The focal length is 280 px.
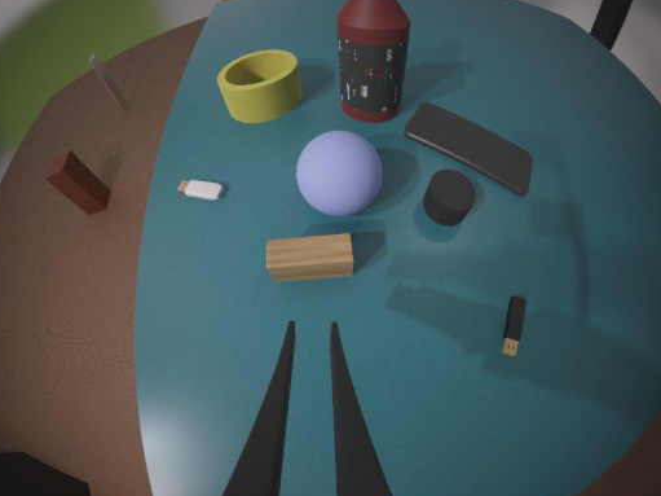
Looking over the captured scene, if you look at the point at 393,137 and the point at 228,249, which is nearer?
the point at 228,249

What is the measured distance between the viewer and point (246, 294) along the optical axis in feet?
0.691

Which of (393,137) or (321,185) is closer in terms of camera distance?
(321,185)

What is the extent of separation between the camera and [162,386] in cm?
17.9

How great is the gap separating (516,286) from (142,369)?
0.324 m

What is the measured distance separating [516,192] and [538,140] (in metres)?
0.120

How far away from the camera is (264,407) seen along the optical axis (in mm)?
80

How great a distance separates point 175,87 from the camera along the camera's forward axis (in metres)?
1.982

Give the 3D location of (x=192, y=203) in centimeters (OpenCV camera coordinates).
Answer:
(-13.5, -4.3, 25.0)

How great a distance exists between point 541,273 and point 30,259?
283.7 centimetres

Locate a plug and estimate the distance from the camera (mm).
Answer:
(201, 189), 246 mm

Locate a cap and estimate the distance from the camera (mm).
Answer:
[449,197], 209 mm

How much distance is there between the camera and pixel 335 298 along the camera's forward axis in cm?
20.7

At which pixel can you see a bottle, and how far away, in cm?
(371, 49), 20.1 cm

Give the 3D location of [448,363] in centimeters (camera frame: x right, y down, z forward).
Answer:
(8.7, 8.4, 18.2)

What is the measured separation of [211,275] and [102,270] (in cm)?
161.6

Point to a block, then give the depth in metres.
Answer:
[309, 257], 0.187 metres

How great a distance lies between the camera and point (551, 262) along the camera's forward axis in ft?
0.682

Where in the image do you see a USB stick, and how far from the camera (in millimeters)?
(514,325), 182 millimeters

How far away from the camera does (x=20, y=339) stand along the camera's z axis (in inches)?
41.36

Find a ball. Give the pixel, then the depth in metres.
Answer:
[339, 172], 0.180 metres

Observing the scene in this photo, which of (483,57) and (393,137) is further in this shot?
(483,57)

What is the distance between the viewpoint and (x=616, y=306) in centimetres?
18.2
